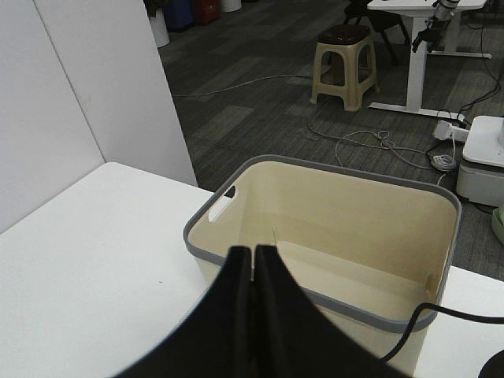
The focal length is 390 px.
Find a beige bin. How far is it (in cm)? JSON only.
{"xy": [354, 213], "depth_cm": 68.5}
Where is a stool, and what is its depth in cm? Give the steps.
Position in the image: (343, 64)
Edges: (343, 106), (349, 24)
Span in pixels = √((349 − 343)² + (106 − 24)²) = 82 px
Actual span ≈ 56.8 cm
Depth = focal length × actual span / span in pixels = 390 × 56.8 / 82 = 270.1 cm
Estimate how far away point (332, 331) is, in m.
0.074
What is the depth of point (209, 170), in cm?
243.1
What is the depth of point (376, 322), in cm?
43.1
